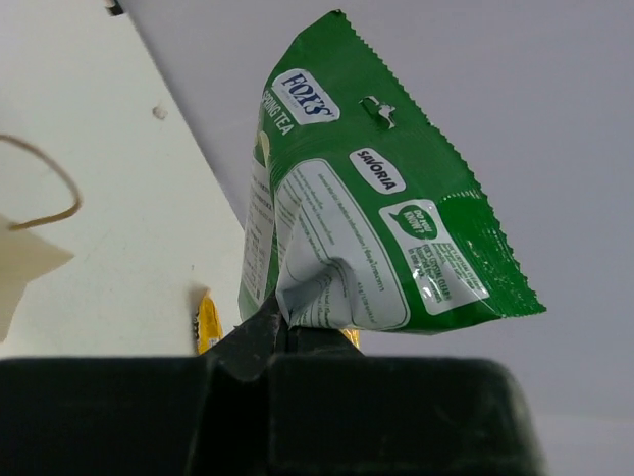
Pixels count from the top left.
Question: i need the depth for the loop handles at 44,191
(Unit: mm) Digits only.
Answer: 485

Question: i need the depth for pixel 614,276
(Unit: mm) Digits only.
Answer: 660

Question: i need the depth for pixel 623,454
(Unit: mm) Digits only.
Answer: 783

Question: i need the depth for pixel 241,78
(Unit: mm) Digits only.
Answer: 656

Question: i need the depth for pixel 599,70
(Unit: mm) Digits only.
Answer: 505

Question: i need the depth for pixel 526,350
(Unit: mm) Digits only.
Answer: 810

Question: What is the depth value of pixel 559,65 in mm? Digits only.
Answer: 514

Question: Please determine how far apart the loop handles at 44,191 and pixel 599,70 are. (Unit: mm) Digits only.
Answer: 708

